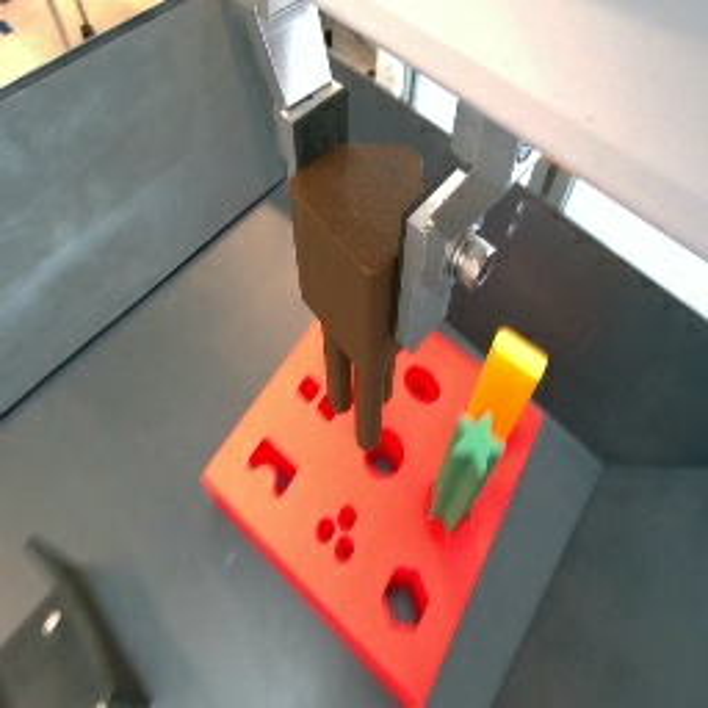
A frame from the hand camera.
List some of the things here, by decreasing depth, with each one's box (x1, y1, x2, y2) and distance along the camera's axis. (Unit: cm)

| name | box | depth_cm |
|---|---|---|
| red shape sorting board | [202, 326, 542, 705] | 39.0 |
| black metal bracket | [0, 537, 149, 708] | 36.2 |
| yellow block | [467, 326, 548, 440] | 32.9 |
| green star block | [429, 412, 503, 534] | 29.1 |

